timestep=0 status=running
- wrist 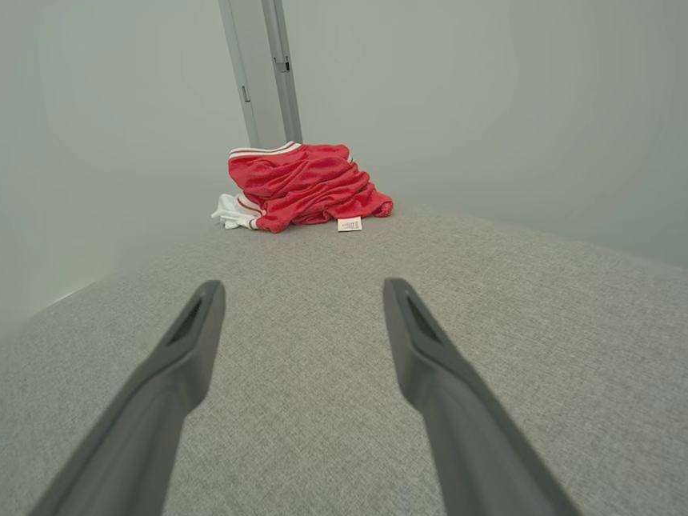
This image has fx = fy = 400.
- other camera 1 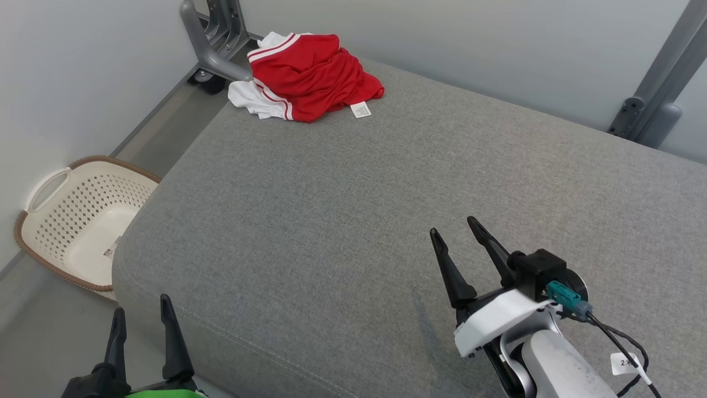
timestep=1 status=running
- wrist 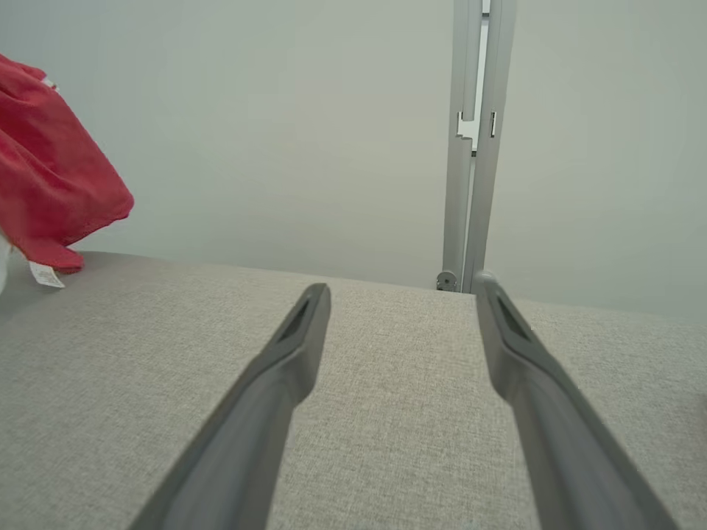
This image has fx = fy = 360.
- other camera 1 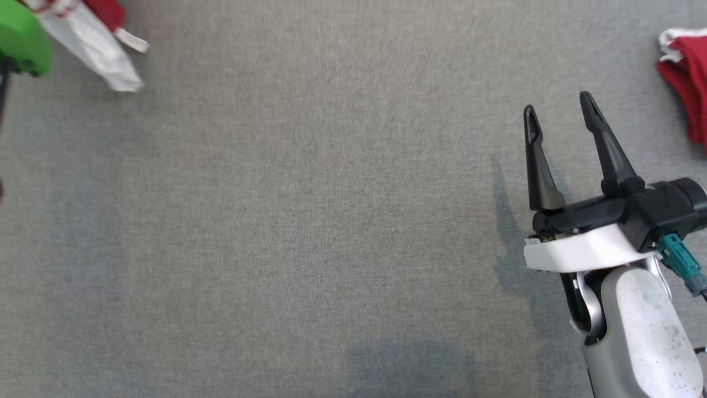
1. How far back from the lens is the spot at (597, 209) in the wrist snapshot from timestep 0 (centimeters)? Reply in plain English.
By my estimate, the spot at (597, 209) in the wrist snapshot from timestep 0 is 62.2 centimeters from the camera.
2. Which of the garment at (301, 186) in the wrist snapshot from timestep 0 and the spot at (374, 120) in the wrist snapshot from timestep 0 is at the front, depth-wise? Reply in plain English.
In the comparison between the garment at (301, 186) in the wrist snapshot from timestep 0 and the spot at (374, 120) in the wrist snapshot from timestep 0, the closer to the camera is the garment at (301, 186) in the wrist snapshot from timestep 0.
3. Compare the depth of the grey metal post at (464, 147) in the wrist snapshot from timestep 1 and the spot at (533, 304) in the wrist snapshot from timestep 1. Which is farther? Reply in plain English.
Between the grey metal post at (464, 147) in the wrist snapshot from timestep 1 and the spot at (533, 304) in the wrist snapshot from timestep 1, the object deeper in the scene is the grey metal post at (464, 147) in the wrist snapshot from timestep 1.
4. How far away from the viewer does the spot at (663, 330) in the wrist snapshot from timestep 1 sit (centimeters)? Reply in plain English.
The camera's distance to the spot at (663, 330) in the wrist snapshot from timestep 1 comes out to 28.1 centimeters.
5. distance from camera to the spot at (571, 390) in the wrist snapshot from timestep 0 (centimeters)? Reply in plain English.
Along the camera's viewing axis, the spot at (571, 390) in the wrist snapshot from timestep 0 is 23.0 centimeters out.
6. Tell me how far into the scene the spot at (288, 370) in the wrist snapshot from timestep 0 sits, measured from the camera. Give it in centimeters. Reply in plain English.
The spot at (288, 370) in the wrist snapshot from timestep 0 is at a depth of 26.2 centimeters.
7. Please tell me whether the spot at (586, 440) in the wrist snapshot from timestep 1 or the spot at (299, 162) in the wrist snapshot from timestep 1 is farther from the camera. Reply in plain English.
Ranking the spot at (586, 440) in the wrist snapshot from timestep 1 and the spot at (299, 162) in the wrist snapshot from timestep 1 by depth, the farther comes out as the spot at (299, 162) in the wrist snapshot from timestep 1.
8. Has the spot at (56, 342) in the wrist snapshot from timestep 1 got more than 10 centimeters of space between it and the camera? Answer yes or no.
Yes.
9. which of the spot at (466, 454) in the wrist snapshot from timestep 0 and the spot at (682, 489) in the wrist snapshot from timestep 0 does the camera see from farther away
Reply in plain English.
Seen from the camera, of the spot at (466, 454) in the wrist snapshot from timestep 0 and the spot at (682, 489) in the wrist snapshot from timestep 0 the further one is the spot at (682, 489) in the wrist snapshot from timestep 0.
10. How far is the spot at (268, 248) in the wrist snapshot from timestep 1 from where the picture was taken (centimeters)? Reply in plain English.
Relative to the camera, the spot at (268, 248) in the wrist snapshot from timestep 1 sits at a depth of 74.7 centimeters.
